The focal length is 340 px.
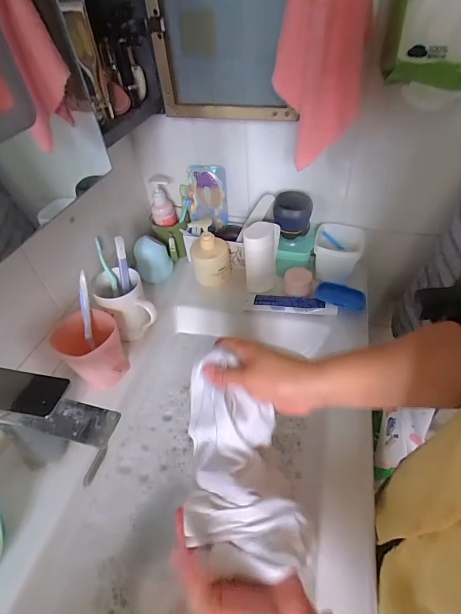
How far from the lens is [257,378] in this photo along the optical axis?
0.334m

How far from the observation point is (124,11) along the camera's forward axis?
18.61 inches

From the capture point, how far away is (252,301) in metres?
0.667

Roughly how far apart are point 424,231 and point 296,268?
0.915 feet

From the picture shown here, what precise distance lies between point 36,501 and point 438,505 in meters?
0.498

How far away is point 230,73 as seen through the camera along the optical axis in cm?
68.9

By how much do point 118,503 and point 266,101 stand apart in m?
0.872

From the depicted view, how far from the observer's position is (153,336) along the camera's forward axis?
697 mm

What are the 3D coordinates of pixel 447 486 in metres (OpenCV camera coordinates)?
(0.157, 0.129, 0.238)

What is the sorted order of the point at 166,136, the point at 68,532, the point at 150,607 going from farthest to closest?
the point at 166,136
the point at 68,532
the point at 150,607

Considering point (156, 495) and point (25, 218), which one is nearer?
point (156, 495)

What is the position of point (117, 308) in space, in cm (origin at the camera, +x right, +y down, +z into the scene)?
(-18.2, -0.1, 56.8)

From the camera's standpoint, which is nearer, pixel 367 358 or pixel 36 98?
pixel 367 358

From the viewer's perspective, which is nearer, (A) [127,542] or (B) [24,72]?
(A) [127,542]

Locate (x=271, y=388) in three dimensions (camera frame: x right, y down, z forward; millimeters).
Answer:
(41, 78, 329)

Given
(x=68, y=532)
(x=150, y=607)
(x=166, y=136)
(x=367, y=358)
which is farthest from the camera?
(x=166, y=136)

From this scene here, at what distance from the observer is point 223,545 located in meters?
0.317

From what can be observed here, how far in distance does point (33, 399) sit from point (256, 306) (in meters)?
0.390

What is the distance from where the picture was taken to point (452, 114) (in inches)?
18.45

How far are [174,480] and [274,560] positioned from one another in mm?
268

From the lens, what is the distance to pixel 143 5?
1.513 ft

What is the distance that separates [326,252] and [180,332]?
33.2 centimetres

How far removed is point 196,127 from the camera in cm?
59.8
